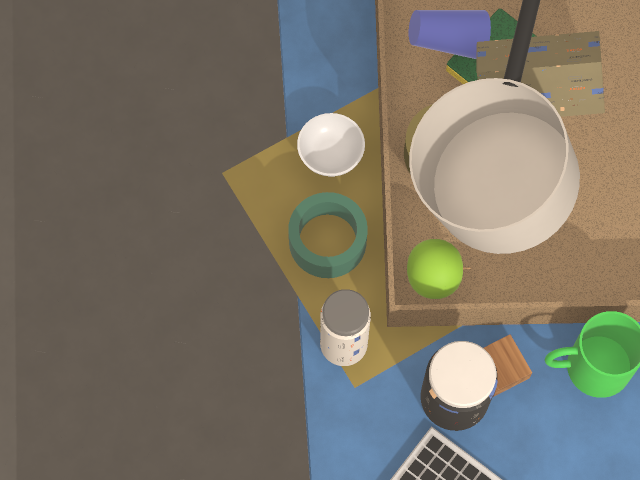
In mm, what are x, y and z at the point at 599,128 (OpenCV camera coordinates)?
(381, -152, 2261)

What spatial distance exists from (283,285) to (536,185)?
821mm

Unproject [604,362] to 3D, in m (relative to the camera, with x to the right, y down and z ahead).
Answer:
(0.369, 0.159, 2.151)

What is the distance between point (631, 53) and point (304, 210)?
0.52 m

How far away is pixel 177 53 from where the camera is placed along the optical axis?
3015 mm

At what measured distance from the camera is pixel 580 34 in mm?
2158

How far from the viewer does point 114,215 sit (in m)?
2.91

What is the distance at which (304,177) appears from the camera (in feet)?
7.35

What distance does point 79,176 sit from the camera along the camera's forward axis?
9.628 ft

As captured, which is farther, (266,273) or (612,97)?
(266,273)

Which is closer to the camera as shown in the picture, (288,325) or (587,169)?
(587,169)

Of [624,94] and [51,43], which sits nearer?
[624,94]

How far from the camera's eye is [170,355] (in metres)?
2.83

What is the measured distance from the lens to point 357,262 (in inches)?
86.10

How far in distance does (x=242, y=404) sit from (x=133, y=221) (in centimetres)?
38.3

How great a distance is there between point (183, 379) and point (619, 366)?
0.91 meters

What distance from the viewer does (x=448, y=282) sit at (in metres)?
2.12

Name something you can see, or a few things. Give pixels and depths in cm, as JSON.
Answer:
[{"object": "pot", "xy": [497, 158], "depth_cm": 216.3}, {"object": "mug", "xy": [604, 351], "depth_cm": 215.6}]
